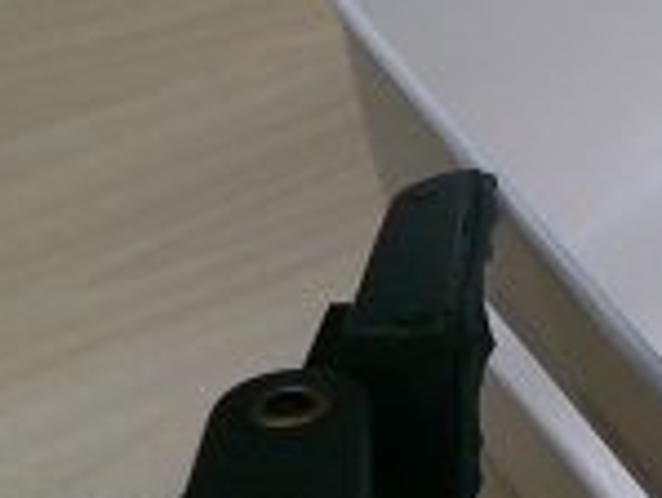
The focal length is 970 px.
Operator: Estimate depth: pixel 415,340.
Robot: It's roughly 3.1 inches from the lens.
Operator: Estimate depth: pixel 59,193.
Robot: It's roughly 11.9 inches from the lens.
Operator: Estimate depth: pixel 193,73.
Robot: It's roughly 12.5 inches from the lens.
